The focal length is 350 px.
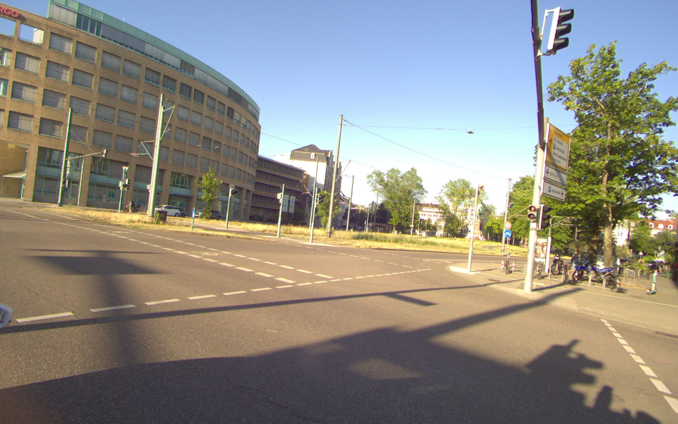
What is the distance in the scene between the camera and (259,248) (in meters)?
15.3

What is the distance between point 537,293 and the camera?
12.7 metres

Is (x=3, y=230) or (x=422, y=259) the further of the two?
(x=422, y=259)

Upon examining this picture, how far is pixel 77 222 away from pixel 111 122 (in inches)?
1546

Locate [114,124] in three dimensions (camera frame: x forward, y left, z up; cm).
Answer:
(4928, 3195, 1321)

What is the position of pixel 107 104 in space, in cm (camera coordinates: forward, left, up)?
(4848, 3245, 1563)

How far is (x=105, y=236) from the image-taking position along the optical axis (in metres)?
12.3

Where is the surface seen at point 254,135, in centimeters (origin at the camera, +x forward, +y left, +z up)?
(7961, 1976, 1889)

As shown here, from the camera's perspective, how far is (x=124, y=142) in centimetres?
5059

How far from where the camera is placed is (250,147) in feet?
256

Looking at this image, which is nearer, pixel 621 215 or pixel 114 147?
pixel 621 215

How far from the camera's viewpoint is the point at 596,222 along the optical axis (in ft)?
98.4

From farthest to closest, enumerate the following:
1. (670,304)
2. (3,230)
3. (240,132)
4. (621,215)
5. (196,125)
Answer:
1. (240,132)
2. (196,125)
3. (621,215)
4. (670,304)
5. (3,230)

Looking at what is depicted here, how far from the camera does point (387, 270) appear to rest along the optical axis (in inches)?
540

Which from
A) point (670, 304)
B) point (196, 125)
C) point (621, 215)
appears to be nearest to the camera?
point (670, 304)

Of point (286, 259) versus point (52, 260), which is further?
point (286, 259)

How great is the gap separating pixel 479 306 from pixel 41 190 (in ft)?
183

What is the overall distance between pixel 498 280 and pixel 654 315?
578 cm

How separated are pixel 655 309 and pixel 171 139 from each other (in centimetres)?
6012

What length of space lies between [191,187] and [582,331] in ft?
205

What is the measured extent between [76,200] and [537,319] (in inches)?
2228

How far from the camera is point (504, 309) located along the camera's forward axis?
8.64 meters

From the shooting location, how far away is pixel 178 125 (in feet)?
186
